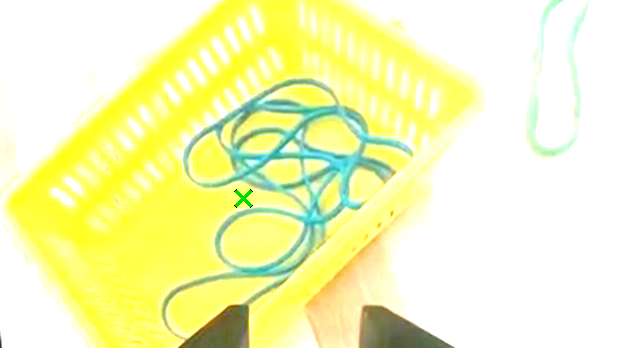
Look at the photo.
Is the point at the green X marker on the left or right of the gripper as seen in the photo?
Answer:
left
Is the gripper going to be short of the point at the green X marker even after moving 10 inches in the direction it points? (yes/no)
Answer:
no
